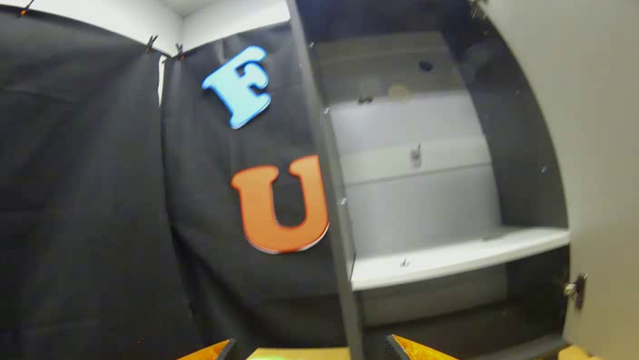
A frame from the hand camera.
Depth of the surface at (84,254) from the viewer? It's roughly 554 mm from the lens.
Along the viewing direction, how far away is the surface at (128,329)? The surface at (128,329) sits about 572 mm away.
the camera and the surface at (437,135) more than 1000 mm apart? No.
What's the length of the vector from the surface at (128,329) to the surface at (507,72)? Just about 1112 mm.
